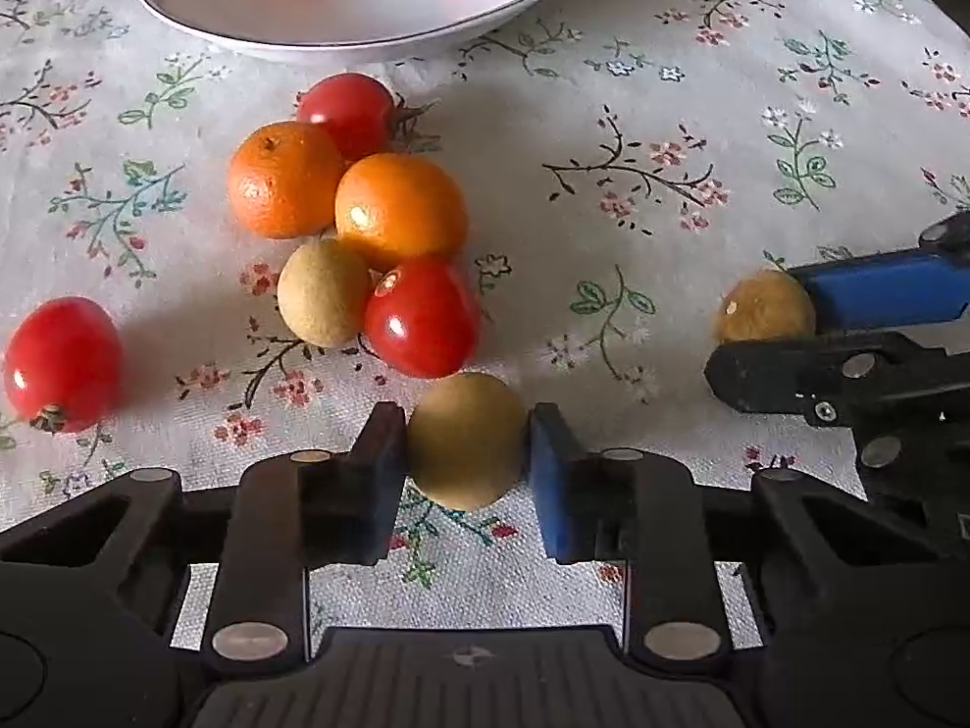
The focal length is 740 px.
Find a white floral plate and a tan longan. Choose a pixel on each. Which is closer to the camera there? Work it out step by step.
White floral plate: at (238, 6), depth ≈ 26.5 cm
Tan longan: at (469, 452), depth ≈ 13.8 cm
Depths: 13.8 < 26.5
Answer: tan longan
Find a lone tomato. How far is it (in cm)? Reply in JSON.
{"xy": [64, 364], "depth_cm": 15.4}
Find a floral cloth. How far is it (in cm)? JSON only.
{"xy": [768, 65], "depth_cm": 25.7}
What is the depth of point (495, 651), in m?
0.060
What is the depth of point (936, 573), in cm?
6.3
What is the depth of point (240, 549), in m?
0.077
